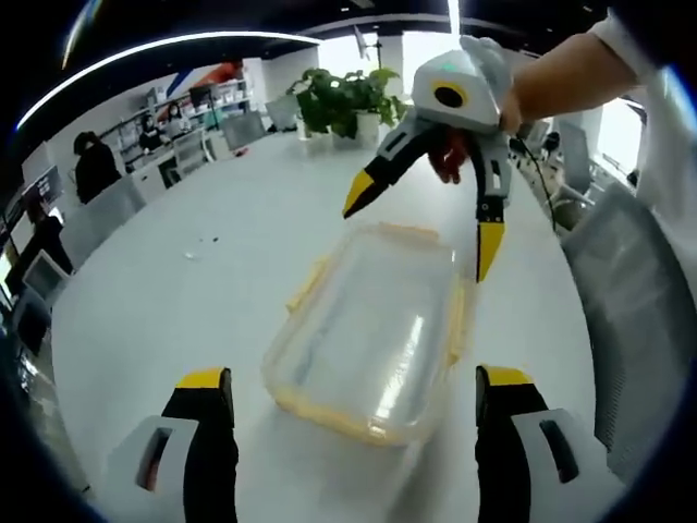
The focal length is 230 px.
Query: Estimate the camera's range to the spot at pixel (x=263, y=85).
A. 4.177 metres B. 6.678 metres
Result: A. 4.177 metres
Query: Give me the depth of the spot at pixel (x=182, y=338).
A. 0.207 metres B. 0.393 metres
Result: A. 0.207 metres
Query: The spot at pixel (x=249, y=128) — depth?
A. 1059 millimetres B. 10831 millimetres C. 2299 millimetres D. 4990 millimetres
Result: C. 2299 millimetres
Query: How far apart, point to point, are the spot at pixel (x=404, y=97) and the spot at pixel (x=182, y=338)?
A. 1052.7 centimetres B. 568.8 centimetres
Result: B. 568.8 centimetres
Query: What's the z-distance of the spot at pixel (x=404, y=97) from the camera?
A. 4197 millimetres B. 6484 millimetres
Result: A. 4197 millimetres
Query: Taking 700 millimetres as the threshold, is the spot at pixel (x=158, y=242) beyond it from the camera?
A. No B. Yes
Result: A. No
